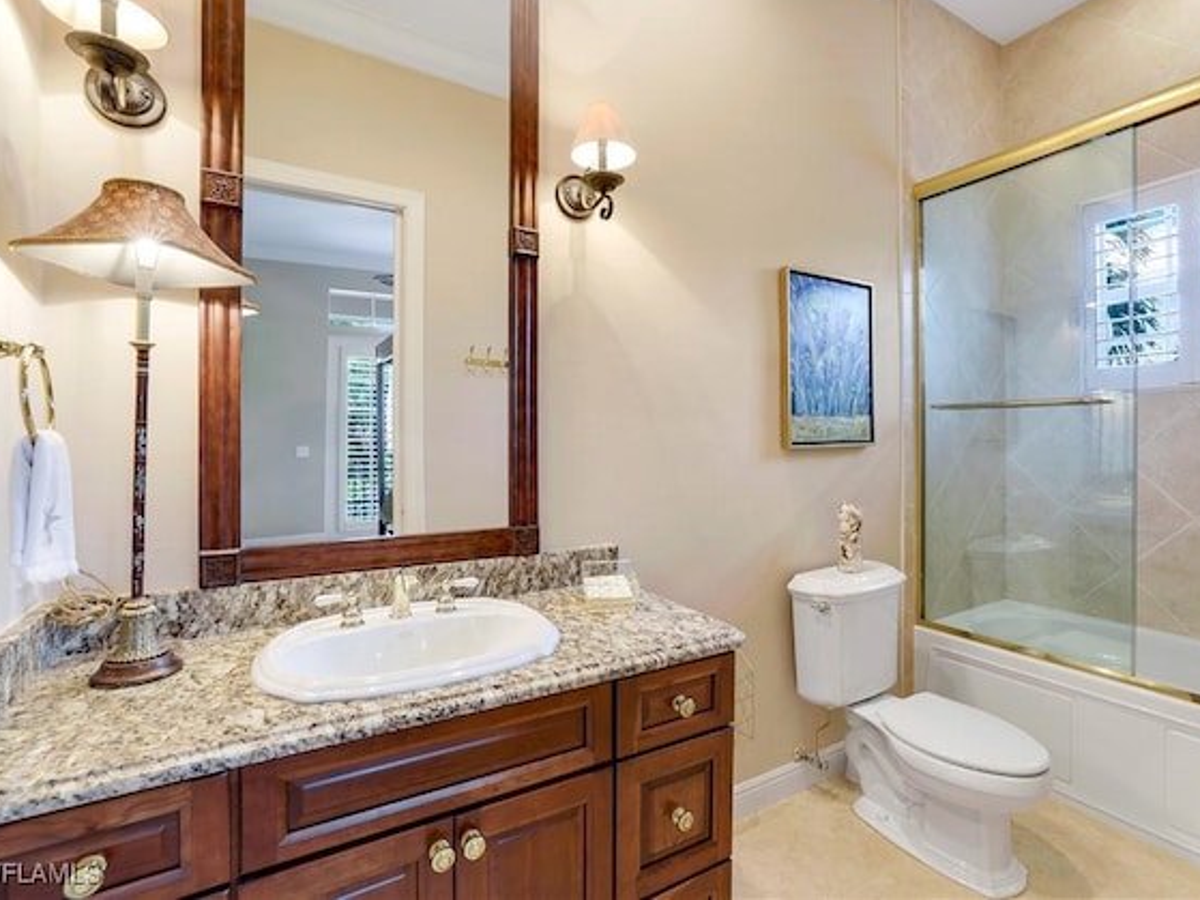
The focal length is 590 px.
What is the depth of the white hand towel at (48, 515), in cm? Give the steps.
Opposite edges: (37, 431), (47, 585)
True span ≈ 24.1 cm
Apparent span = √((47 − 37)² + (585 − 431)²) = 154 px
Distance from the camera = focal length × true span / apparent span = 590 × 24.1 / 154 = 92.3 cm
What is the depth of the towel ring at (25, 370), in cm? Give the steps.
Opposite edges: (27, 344), (36, 436)
True span ≈ 14.6 cm
Apparent span = √((36 − 27)² + (436 − 344)²) = 92 px
Distance from the camera = focal length × true span / apparent span = 590 × 14.6 / 92 = 93.6 cm
